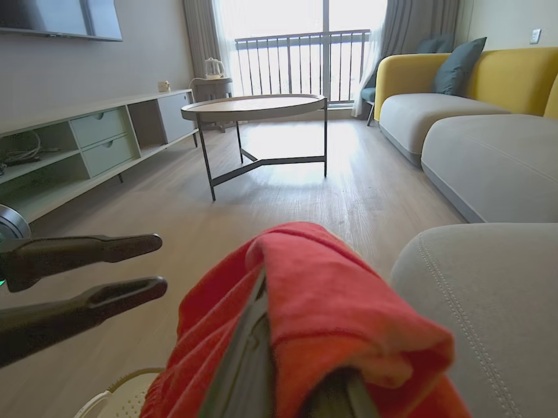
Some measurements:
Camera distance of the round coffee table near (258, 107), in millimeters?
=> roughly 1353 mm
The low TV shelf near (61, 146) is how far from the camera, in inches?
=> roughly 56.2 in
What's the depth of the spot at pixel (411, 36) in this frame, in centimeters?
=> roughly 287.7 cm
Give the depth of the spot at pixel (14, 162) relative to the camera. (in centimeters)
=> roughly 128.5 cm
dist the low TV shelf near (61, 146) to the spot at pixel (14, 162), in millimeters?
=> roughly 210 mm
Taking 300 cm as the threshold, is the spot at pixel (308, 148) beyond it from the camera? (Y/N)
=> N
